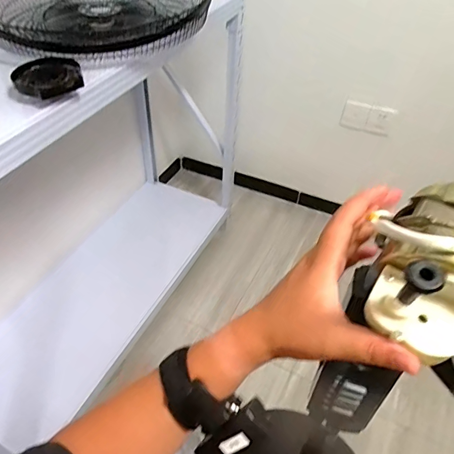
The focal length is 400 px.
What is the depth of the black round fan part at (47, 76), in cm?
68.7
